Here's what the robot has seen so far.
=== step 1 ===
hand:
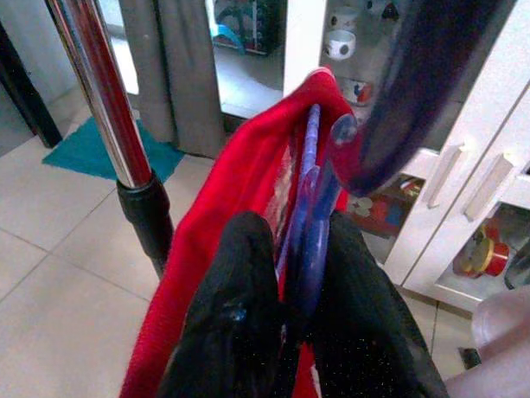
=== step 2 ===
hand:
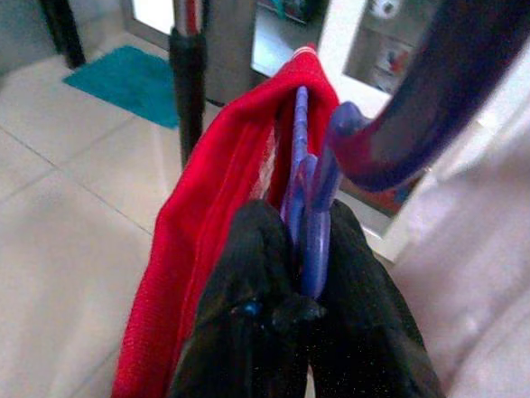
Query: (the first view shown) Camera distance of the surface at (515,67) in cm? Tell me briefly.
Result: Approximately 46.9 centimeters.
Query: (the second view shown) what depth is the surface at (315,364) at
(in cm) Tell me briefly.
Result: Close to 6.3 centimeters.
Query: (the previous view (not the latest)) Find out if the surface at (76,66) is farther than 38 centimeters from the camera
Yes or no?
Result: no
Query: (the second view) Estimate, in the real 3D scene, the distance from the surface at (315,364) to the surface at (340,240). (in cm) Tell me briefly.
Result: roughly 2.2 centimeters
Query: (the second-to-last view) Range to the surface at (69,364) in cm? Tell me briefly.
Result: It's about 81.8 centimeters away.
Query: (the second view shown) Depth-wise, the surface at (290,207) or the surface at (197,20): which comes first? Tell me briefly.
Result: The surface at (290,207) is nearer the lens.
